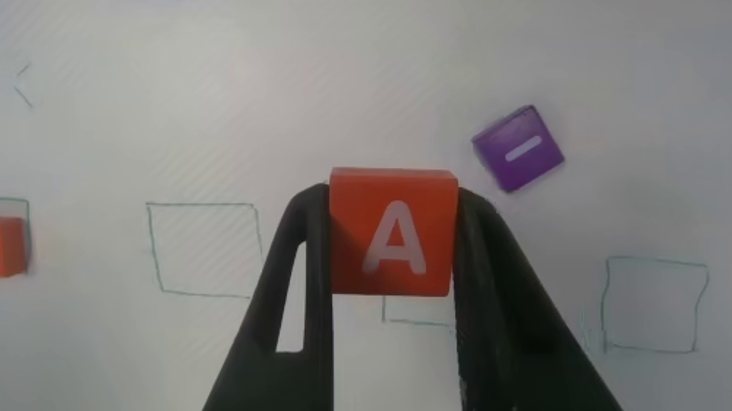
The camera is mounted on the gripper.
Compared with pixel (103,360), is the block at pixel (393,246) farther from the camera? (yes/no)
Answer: no
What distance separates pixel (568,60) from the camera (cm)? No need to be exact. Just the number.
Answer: 23
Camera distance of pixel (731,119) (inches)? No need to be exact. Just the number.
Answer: 9
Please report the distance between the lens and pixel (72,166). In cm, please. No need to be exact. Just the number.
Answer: 24
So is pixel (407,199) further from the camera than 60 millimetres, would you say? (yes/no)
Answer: yes
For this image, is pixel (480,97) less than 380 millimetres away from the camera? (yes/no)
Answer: yes
